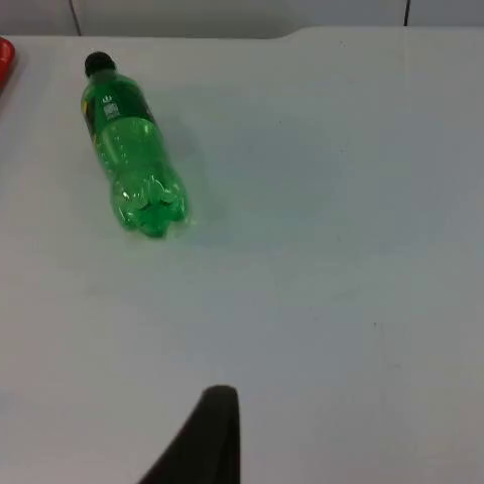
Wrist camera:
- How wide is the small bottle @ 130,151, so I know how far to open the claw? [cm] Just the number.
= 5.8
